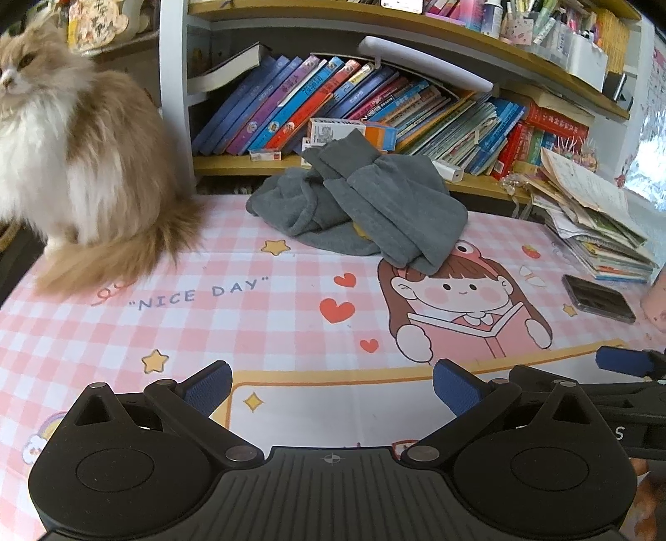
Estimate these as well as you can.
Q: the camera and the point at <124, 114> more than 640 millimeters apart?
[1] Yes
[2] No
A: [2]
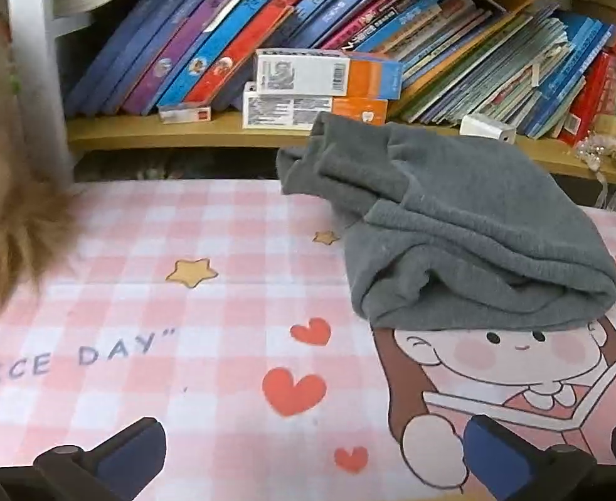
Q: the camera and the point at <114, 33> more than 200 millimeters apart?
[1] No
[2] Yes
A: [2]
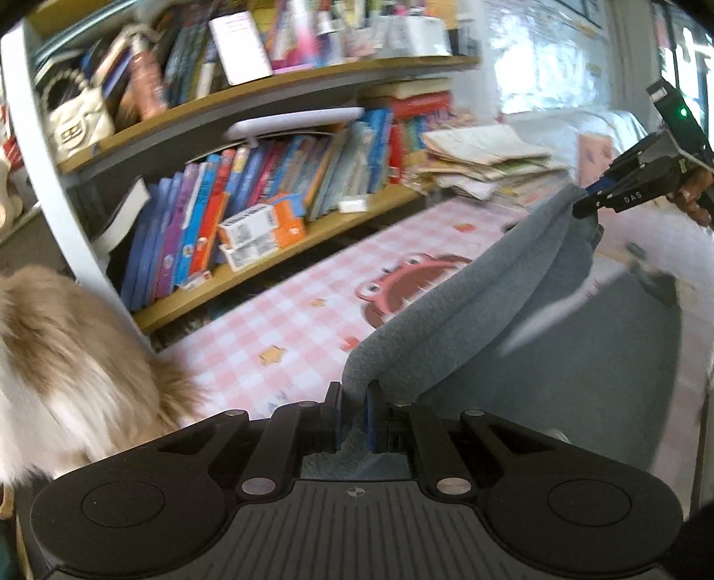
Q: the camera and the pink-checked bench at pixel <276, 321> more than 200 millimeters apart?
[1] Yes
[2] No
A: [1]
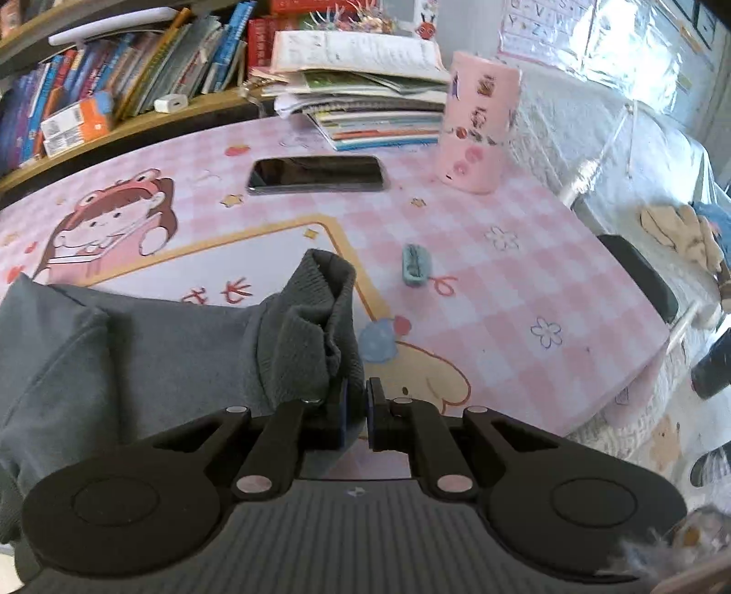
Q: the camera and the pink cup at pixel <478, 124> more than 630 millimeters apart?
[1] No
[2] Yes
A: [1]
